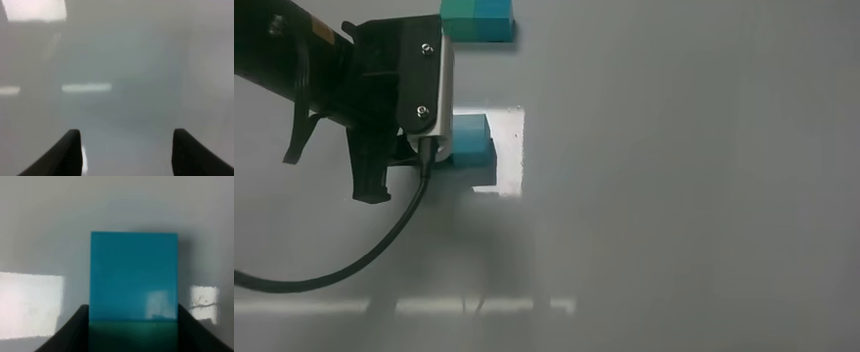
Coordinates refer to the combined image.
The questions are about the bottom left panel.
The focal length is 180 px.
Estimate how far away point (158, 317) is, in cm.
8.5
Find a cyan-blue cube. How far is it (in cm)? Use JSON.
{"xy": [133, 275], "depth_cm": 8.8}
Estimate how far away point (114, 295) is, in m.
0.087
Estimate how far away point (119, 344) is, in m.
0.083
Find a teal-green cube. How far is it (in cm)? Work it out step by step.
Pixel: (133, 331)
Opposite edges: (88, 336), (177, 336)
Size in the image = 177 - 88 = 89 px
Actual size ≈ 4.1 cm
Distance = focal length · actual size / size in the image = 180 · 4.1 / 89 = 8.3 cm
